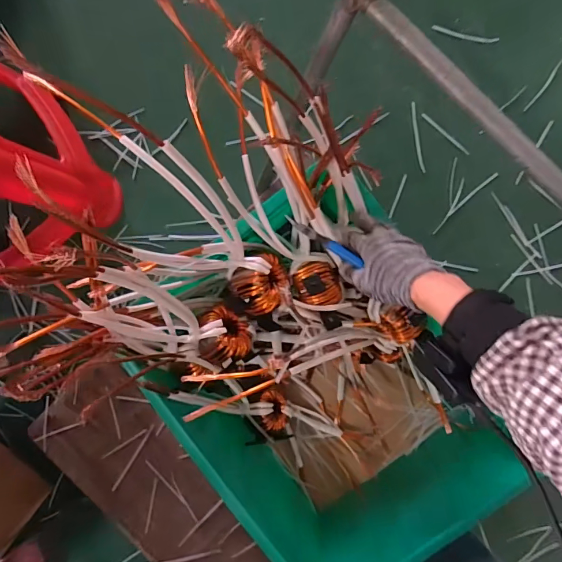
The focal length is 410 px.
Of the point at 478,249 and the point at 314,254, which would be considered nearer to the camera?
the point at 314,254

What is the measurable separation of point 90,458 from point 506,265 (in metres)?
0.98

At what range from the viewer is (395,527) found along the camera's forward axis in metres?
0.63

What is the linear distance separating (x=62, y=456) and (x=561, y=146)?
1.29 meters

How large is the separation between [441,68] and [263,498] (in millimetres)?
648

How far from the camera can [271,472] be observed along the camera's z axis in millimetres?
739

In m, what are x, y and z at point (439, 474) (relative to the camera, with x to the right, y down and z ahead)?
(0.245, 0.299, 0.628)

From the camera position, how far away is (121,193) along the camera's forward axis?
97.4 cm

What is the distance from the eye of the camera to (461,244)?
929mm

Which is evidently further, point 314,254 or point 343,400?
point 343,400

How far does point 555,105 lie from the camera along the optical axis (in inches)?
36.53

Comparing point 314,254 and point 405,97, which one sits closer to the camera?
point 314,254

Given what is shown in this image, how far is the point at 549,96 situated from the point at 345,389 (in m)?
0.81

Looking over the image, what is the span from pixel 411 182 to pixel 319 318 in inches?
19.79

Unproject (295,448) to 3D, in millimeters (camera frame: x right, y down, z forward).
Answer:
(27, 320, 779)

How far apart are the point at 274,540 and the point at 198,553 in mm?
314

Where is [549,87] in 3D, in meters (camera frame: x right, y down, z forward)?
(0.615, -0.443, 0.931)

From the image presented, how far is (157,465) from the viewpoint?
829 millimetres

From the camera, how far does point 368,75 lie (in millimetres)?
883

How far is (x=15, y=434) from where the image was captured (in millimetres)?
1050

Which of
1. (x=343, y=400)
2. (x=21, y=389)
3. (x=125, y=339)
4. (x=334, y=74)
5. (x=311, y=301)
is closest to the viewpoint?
(x=21, y=389)

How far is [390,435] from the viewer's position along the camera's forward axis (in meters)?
0.78

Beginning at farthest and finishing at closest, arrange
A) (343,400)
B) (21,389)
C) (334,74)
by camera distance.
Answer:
(334,74), (343,400), (21,389)
